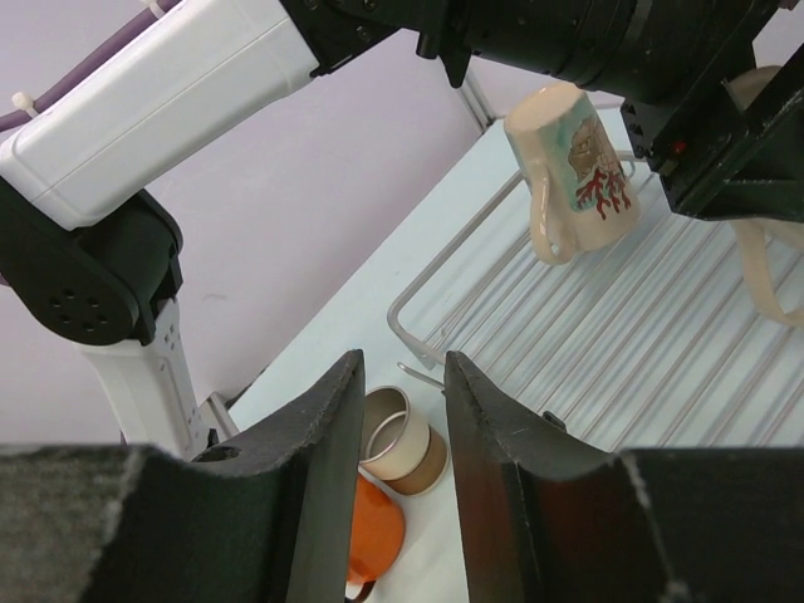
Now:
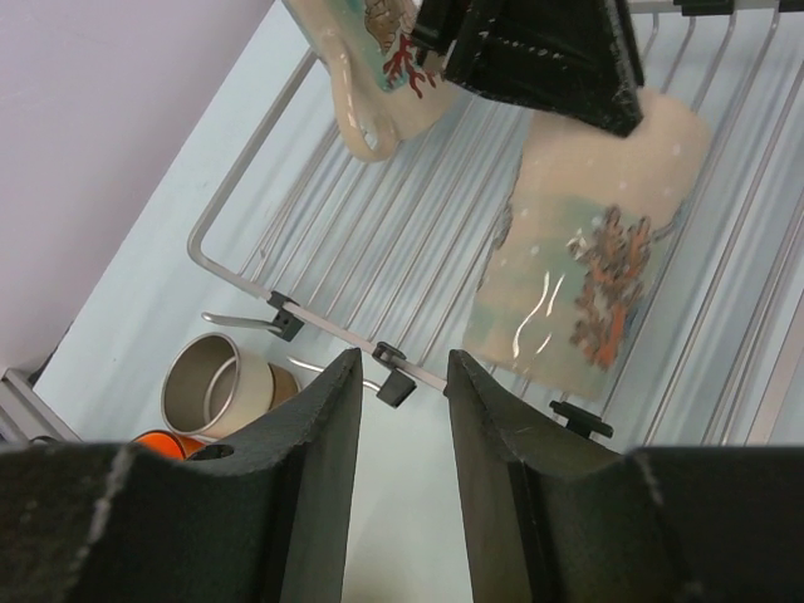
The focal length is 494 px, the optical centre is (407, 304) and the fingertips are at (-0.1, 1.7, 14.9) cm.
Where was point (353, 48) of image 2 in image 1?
[555, 174]
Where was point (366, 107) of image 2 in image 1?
[555, 221]
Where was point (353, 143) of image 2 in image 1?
[540, 248]
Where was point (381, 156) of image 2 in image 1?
[561, 260]
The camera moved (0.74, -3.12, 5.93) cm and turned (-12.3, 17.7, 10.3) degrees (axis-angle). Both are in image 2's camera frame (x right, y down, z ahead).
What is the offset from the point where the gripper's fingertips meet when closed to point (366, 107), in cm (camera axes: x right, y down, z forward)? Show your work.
In image 1: (555, 221)
Lens distortion: small, but there's too little parallax to triangulate reliably
Depth ≈ 36.1 cm
Right of the camera = (x − centre x) × depth ÷ focal length = (366 − 407) × 36.1 ÷ 494 = -3.0 cm
Down from the camera = (y − centre y) × depth ÷ focal length = (107 − 304) × 36.1 ÷ 494 = -14.4 cm
From the fingertips = (right, down, depth) − fingertips = (-3.0, -14.4, 36.1) − (-0.1, 1.7, 14.9) = (-2.9, -16.1, 21.2) cm
Is that point where the fingertips would close? no
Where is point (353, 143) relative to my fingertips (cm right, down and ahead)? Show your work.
In image 1: (540, 248)
Lens distortion: small
With the camera's turn undone = (540, 248) rotated by (12.3, -17.7, -10.3) degrees = (365, 129)
Parallax in y = 129 − 143 = -14 px
Pixels from centre = 129 − 304 = -175 px
Depth = (focal length × move down − pixels from centre × move ahead) ÷ parallax = (494 × (-3.12) − (-175) × 5.93) ÷ (-14) = (-1541.28 − (-1037.75)) ÷ (-14) = -503.53 ÷ (-14) = 36.0 cm
Right of the camera = (x − centre x) × depth ÷ focal length = (353 − 407) × 36.0 ÷ 494 = -3.9 cm
Down from the camera = (y − centre y) × depth ÷ focal length = (143 − 304) × 36.0 ÷ 494 = -11.7 cm
From the fingertips = (right, down, depth) − fingertips = (-3.9, -11.7, 36.0) − (-0.1, 1.7, 14.9) = (-3.8, -13.4, 21.1) cm
Is that point where the fingertips would close? no
